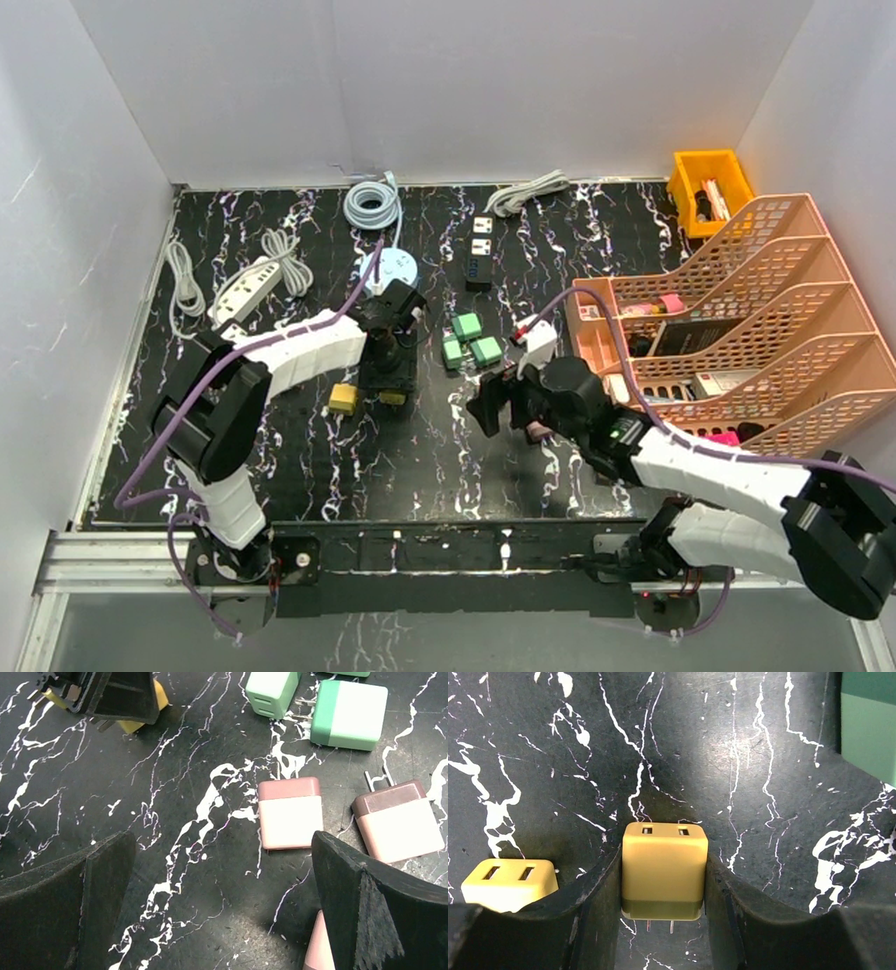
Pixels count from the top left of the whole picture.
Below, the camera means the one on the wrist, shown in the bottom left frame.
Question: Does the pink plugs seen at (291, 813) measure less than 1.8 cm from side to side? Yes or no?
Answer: no

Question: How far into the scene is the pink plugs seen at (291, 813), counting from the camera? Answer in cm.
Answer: About 20.4 cm from the camera.

